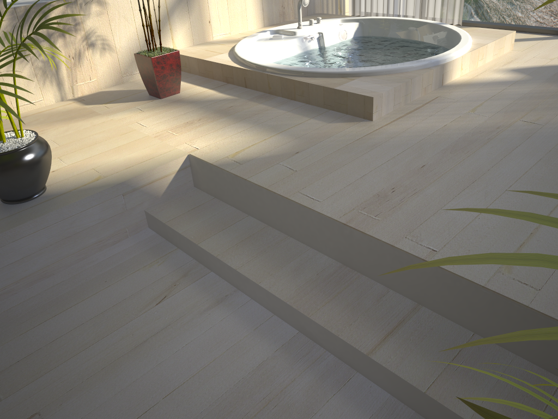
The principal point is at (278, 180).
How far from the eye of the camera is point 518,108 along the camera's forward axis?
2416 millimetres

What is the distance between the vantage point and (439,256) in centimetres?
144

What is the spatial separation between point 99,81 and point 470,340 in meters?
2.80

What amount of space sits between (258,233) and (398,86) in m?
1.13

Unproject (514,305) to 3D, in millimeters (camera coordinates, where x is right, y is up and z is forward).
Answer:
(615, -326, 1263)

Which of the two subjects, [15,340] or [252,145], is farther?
[252,145]

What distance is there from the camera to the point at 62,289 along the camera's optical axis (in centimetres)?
185

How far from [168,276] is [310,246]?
565 millimetres

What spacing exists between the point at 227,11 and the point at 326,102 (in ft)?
5.40

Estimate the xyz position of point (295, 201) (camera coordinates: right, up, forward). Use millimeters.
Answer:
(60, -76, 1788)

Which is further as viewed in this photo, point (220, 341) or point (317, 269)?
point (317, 269)

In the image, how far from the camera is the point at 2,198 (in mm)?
1908

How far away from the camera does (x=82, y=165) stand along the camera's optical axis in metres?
2.20

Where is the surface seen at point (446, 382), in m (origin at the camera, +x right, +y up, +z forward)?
(0.44, -0.53, 1.26)

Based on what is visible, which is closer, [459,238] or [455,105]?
[459,238]

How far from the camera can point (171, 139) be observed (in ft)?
7.84

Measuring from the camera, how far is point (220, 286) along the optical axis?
180 centimetres

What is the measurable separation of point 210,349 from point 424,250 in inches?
29.2

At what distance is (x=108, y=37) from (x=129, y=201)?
1.60 m

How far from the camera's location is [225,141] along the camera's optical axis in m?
2.32

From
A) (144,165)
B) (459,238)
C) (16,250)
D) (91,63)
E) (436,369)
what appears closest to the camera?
(436,369)

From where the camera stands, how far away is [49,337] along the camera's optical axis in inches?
64.2

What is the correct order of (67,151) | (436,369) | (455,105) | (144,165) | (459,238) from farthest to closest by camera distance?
1. (455,105)
2. (67,151)
3. (144,165)
4. (459,238)
5. (436,369)
